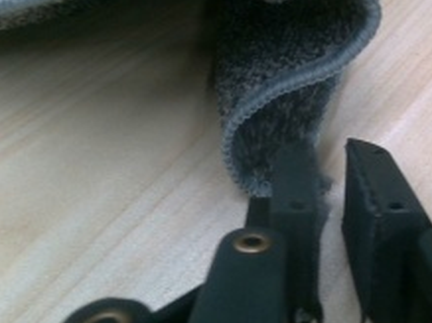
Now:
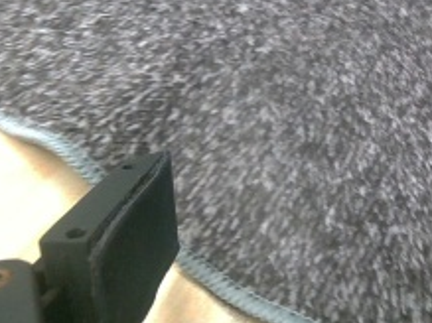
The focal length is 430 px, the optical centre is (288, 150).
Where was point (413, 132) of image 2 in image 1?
moved
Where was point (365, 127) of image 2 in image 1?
moved
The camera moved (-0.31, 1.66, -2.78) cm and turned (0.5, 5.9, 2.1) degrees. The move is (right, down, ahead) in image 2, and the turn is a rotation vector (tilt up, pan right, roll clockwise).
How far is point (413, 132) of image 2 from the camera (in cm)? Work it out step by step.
Same point in image 1: it moved, so can't triangulate
Estimated depth ≈ 14.9 cm
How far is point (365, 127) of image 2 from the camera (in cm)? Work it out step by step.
Same point in image 1: it moved, so can't triangulate
Estimated depth ≈ 14.8 cm
